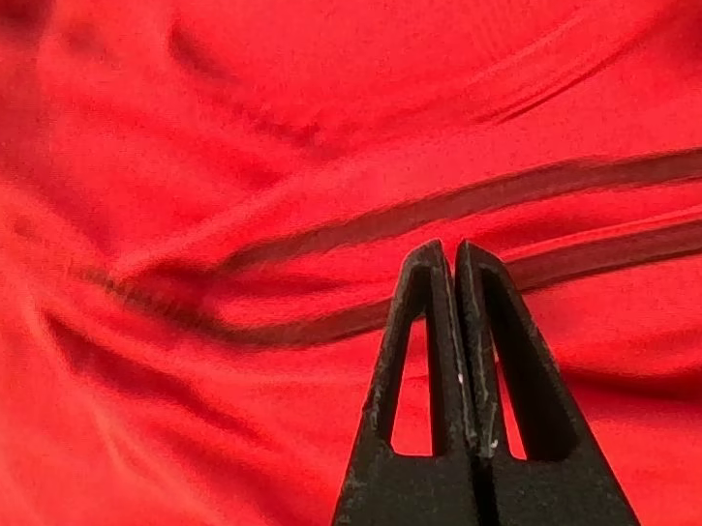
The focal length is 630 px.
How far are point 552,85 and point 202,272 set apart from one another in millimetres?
108

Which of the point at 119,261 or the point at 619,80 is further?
the point at 119,261

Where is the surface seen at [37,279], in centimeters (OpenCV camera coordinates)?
(-9.7, 0.5, 20.1)

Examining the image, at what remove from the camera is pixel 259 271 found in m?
0.177

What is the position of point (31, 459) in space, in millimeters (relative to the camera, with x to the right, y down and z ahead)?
(-109, 67, 222)

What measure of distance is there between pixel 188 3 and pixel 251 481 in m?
0.138

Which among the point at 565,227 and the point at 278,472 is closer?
the point at 565,227

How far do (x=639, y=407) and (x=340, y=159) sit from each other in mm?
94

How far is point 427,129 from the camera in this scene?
15.4cm

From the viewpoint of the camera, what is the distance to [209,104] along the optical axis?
17.7 centimetres

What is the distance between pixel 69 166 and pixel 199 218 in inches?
1.95

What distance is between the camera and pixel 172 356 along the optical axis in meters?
0.187

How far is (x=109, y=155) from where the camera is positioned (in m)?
0.193

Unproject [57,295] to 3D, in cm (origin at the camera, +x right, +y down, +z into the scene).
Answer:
(-9.0, 1.0, 19.9)

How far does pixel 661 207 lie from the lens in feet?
0.420

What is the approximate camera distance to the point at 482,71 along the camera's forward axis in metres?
0.146

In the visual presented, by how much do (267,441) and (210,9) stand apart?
123 mm

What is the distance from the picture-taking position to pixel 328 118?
0.543 ft

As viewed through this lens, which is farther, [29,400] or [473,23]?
[29,400]

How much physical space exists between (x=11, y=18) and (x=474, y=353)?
0.181 meters

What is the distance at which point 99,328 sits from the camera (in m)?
0.195
